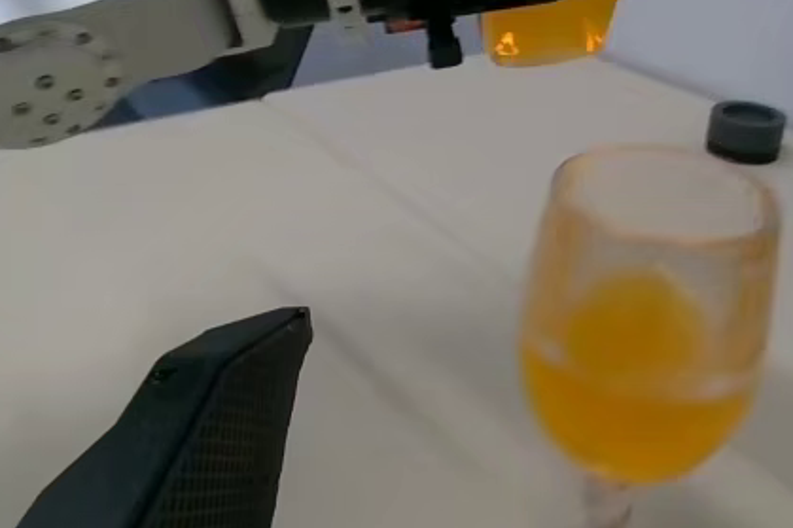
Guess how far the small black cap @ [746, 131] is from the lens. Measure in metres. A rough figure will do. about 0.63 m
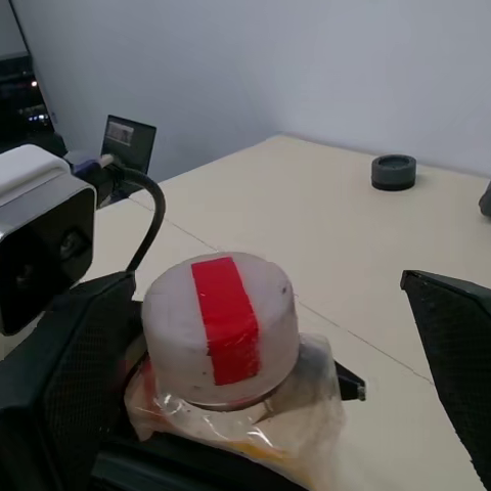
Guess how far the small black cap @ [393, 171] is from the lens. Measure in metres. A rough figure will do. about 0.59 m
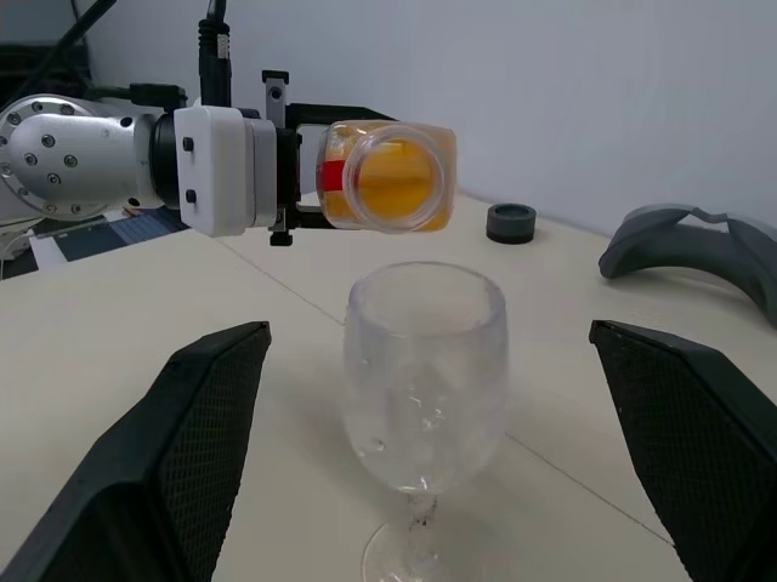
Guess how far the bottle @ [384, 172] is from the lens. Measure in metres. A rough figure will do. about 0.19 m
